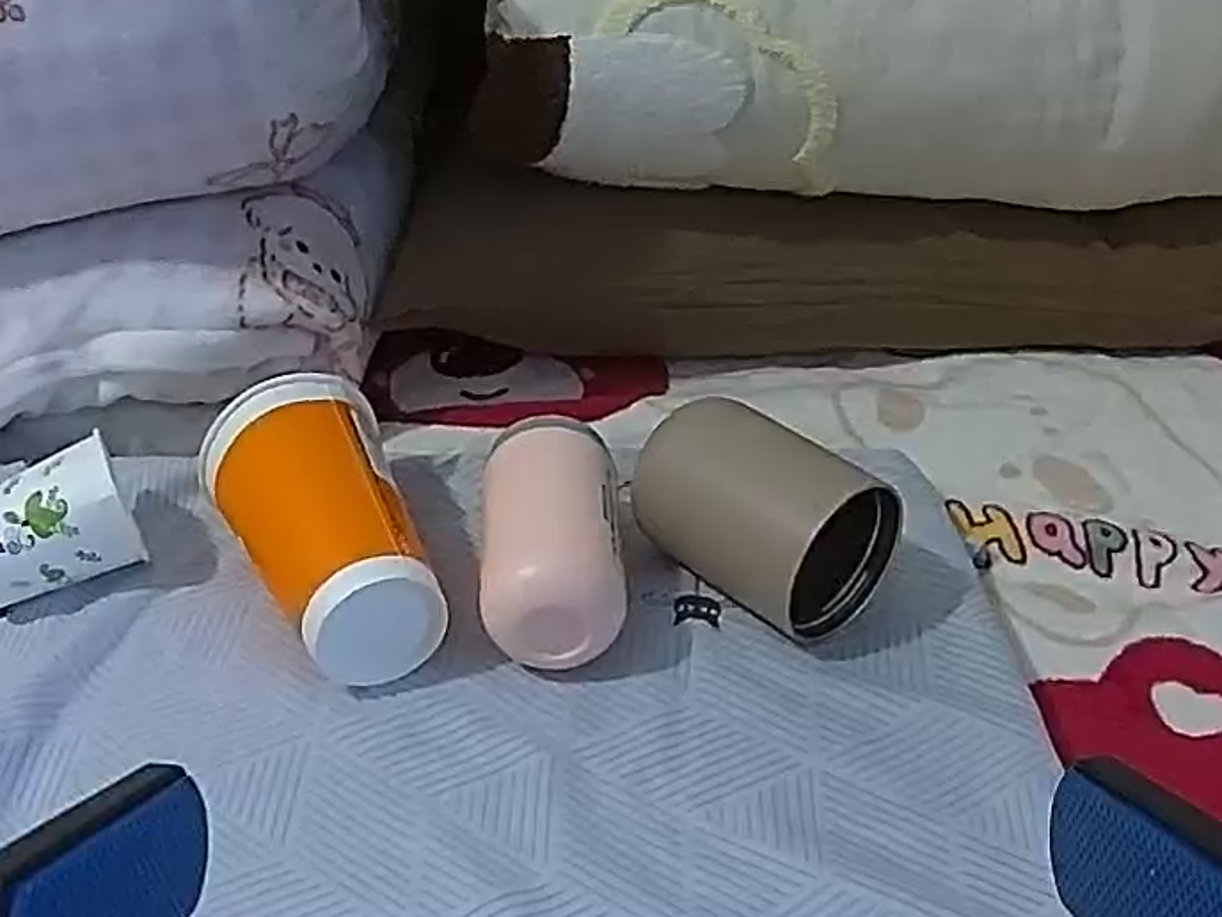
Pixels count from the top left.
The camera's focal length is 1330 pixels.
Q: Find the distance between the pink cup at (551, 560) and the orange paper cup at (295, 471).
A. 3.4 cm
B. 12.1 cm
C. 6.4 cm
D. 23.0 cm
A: B.
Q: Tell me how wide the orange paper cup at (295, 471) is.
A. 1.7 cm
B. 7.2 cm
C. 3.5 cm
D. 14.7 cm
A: B.
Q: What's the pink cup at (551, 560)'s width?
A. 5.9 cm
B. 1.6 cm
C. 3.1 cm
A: A.
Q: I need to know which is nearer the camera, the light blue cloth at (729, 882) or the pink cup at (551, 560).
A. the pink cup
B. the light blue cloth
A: B.
